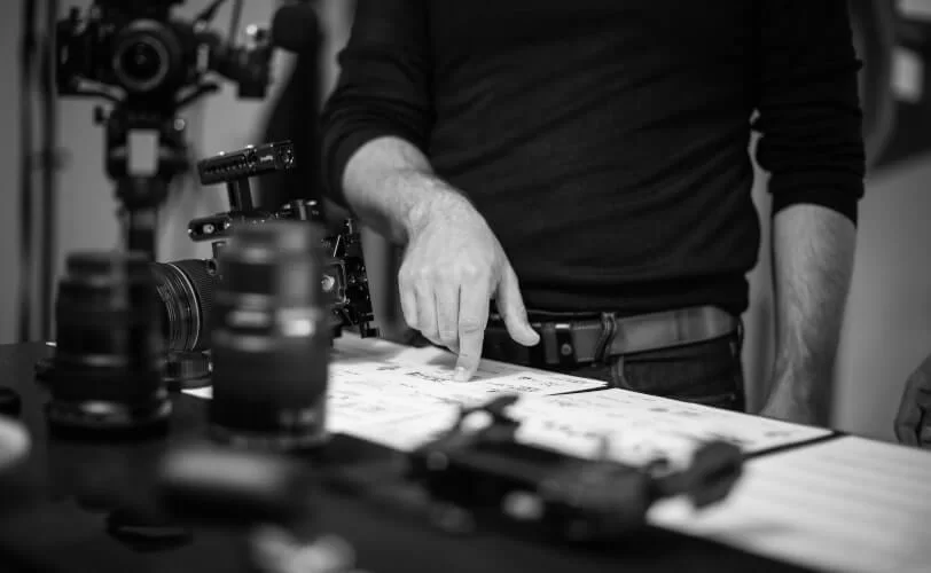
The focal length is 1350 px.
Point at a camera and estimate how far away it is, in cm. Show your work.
Position in the image: (217, 228)
Opposite edges: (153, 267), (359, 240)
Apparent span = √((359 - 153)² + (267 - 240)²) = 208 px
True span ≈ 19.8 cm
Distance = focal length · true span / apparent span = 1350 · 19.8 / 208 = 128.5 cm
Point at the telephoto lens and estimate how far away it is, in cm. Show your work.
Position in the image: (272, 338)
Opposite edges: (267, 448), (274, 221)
Apparent span = √((274 - 267)² + (448 - 221)²) = 227 px
True span ≈ 16.0 cm
Distance = focal length · true span / apparent span = 1350 · 16.0 / 227 = 95.2 cm
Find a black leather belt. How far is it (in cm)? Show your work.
Position in the image: (608, 336)
Opposite edges: (484, 350), (738, 322)
Apparent span = √((738 - 484)² + (350 - 322)²) = 256 px
True span ≈ 27.9 cm
Distance = focal length · true span / apparent span = 1350 · 27.9 / 256 = 147.1 cm
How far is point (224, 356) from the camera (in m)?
0.96
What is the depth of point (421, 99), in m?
1.64
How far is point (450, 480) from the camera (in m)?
0.91
